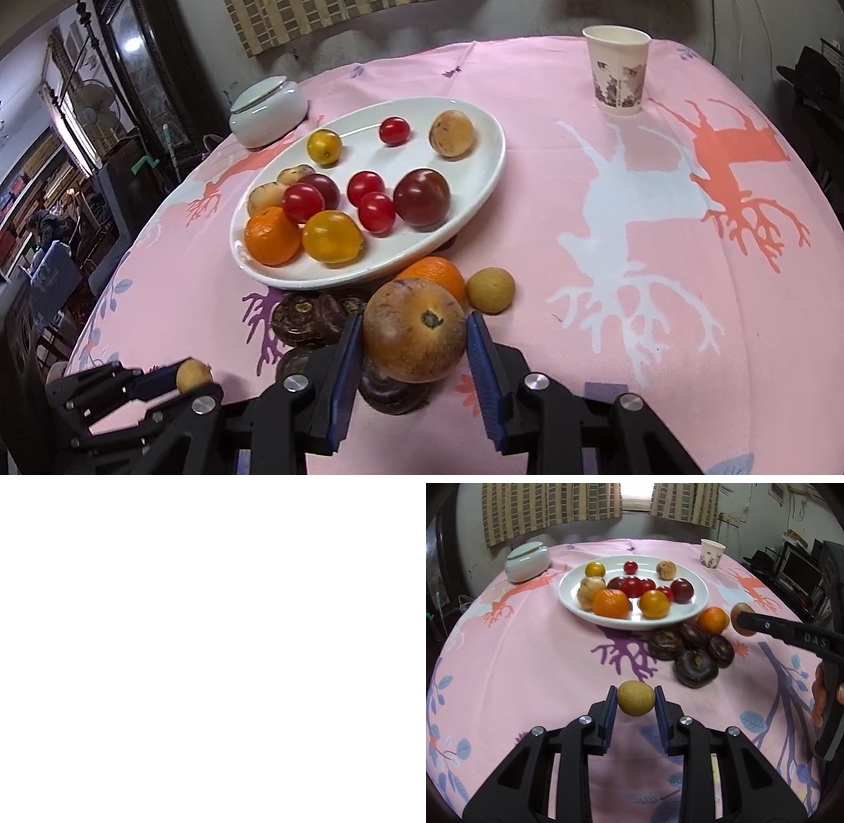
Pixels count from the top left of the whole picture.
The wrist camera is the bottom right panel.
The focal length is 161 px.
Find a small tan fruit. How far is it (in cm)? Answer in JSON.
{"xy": [635, 698], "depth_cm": 10.5}
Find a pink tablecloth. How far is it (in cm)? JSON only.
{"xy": [531, 652], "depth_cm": 17.9}
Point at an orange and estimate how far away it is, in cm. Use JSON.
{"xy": [712, 620], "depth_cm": 19.0}
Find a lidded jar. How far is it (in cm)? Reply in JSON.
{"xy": [528, 562], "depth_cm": 28.9}
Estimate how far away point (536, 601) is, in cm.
25.1
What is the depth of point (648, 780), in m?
0.10
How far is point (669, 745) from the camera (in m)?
0.06
